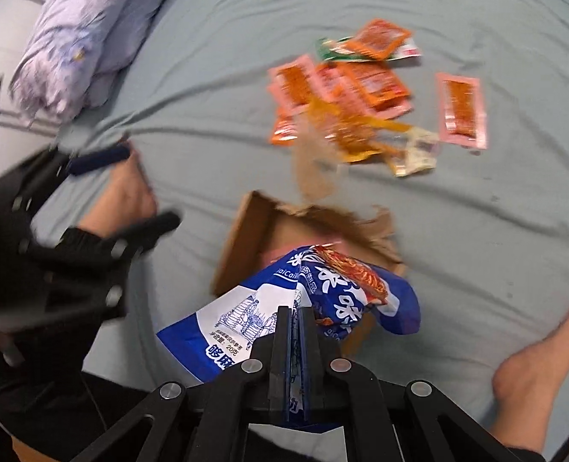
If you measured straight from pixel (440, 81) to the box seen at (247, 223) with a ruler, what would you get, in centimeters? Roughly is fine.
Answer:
approximately 27 centimeters
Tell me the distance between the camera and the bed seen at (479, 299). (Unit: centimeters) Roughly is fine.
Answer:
approximately 19 centimeters
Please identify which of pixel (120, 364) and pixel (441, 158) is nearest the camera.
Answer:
pixel (441, 158)
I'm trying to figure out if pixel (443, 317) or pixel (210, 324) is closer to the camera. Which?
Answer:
pixel (210, 324)
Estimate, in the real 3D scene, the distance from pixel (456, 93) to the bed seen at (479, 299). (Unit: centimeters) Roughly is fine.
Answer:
approximately 22 centimeters
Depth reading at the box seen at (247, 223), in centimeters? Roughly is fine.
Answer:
approximately 25 centimeters
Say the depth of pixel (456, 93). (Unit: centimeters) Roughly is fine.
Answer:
approximately 22 centimeters
